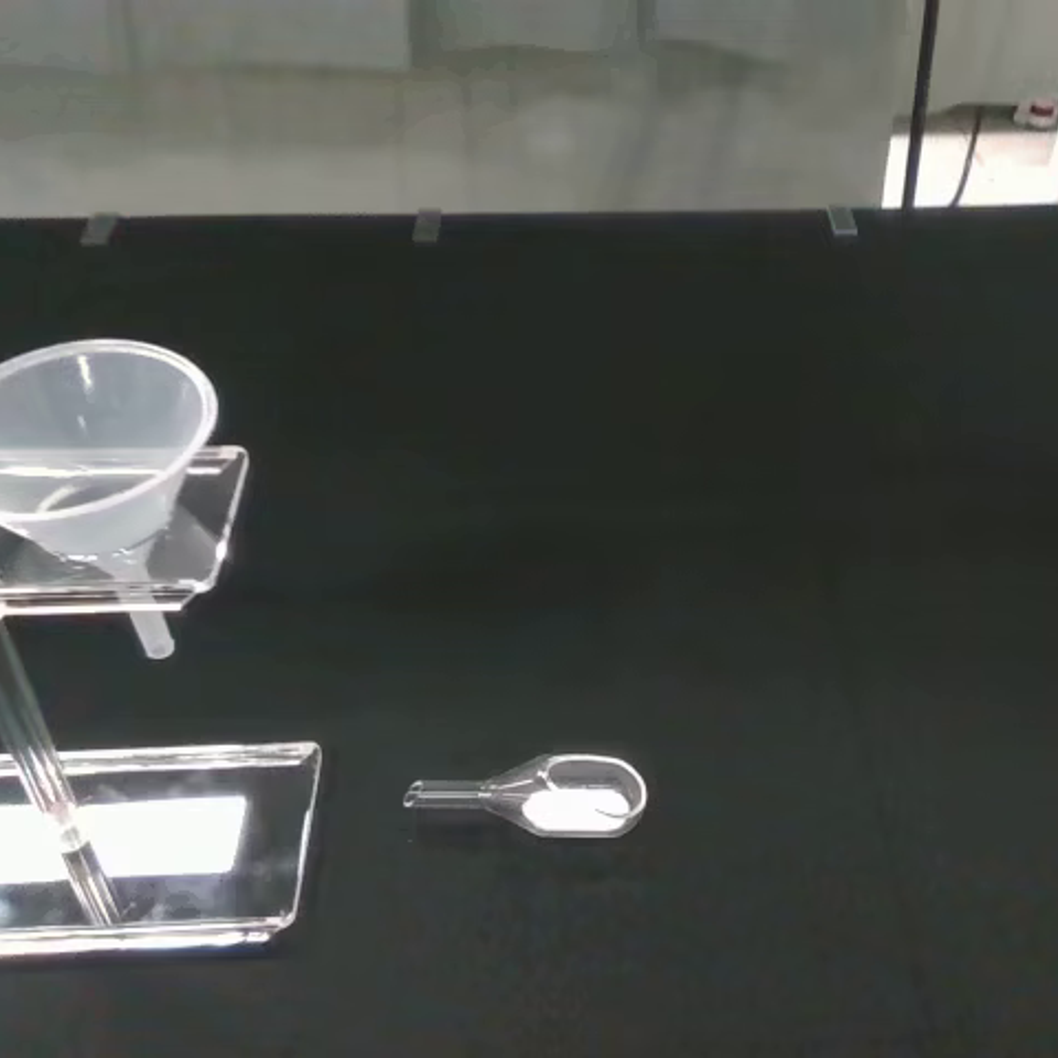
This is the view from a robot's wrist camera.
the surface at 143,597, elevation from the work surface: 18.0cm
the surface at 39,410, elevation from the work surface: 20.7cm
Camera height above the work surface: 48.9cm
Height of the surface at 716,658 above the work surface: 0.0cm
